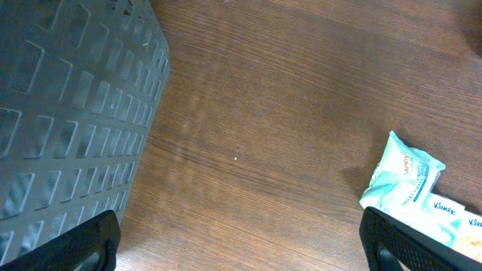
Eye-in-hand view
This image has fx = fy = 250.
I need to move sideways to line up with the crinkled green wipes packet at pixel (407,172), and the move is 20.8 cm to the right.
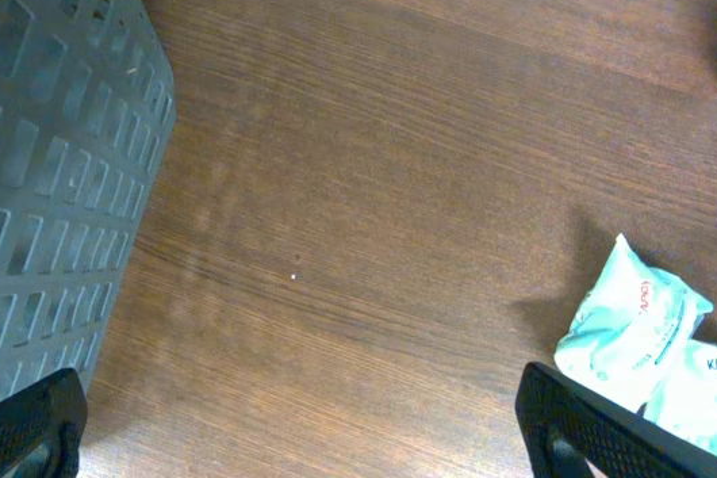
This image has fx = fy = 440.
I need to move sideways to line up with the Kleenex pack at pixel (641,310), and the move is 23.2 cm to the right.
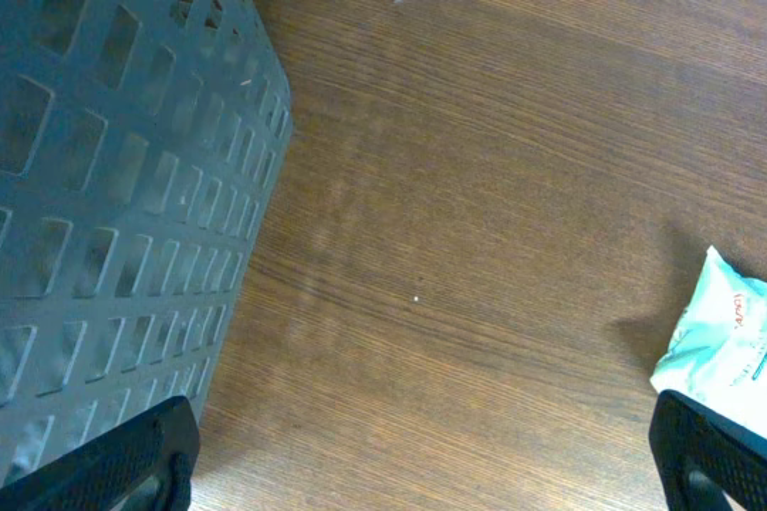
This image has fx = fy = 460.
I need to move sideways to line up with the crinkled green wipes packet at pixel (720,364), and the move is 19.4 cm to the right.
